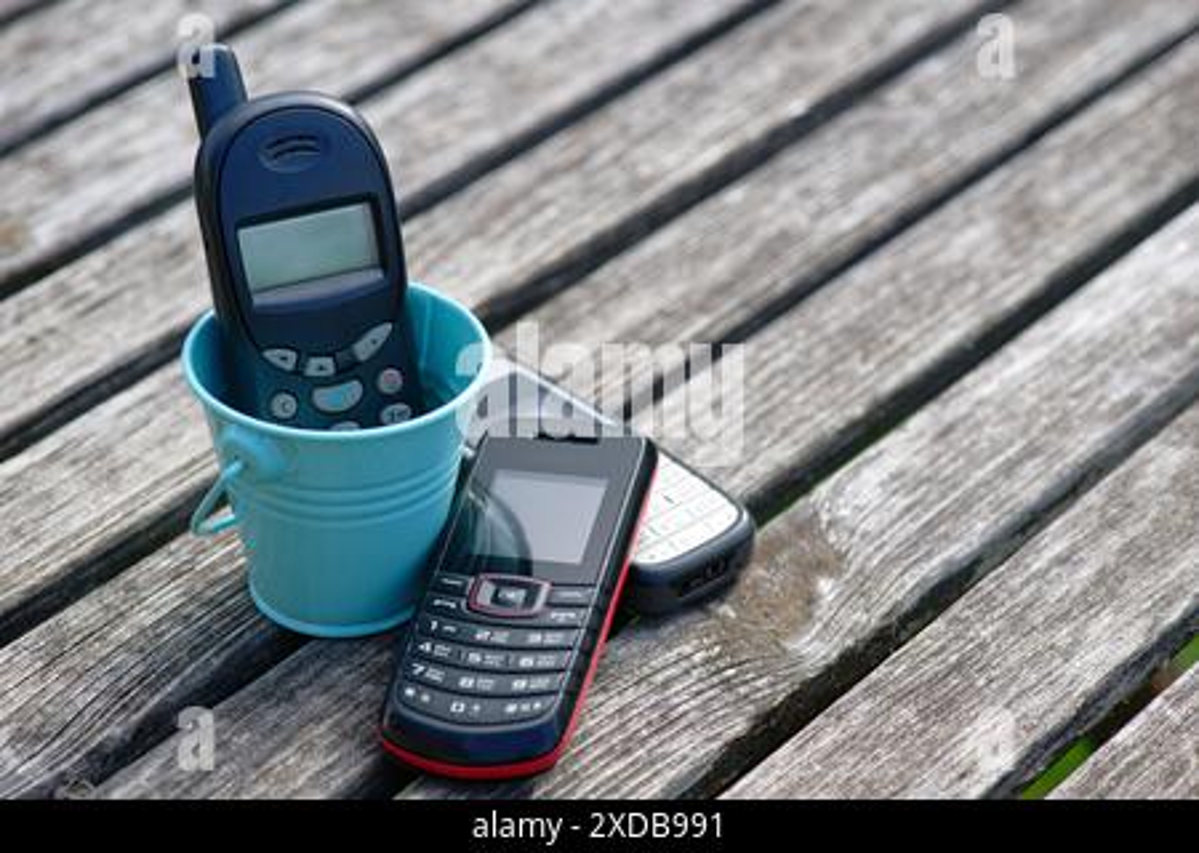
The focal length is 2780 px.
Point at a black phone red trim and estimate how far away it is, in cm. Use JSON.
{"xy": [574, 715], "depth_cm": 79.8}
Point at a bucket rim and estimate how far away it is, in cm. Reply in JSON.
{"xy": [355, 433], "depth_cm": 77.8}
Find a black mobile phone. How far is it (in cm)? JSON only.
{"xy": [302, 257], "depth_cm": 79.6}
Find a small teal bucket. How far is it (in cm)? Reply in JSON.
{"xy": [342, 483], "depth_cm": 78.9}
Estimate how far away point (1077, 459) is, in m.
0.914
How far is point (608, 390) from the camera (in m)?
0.948
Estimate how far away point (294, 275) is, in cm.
79.9
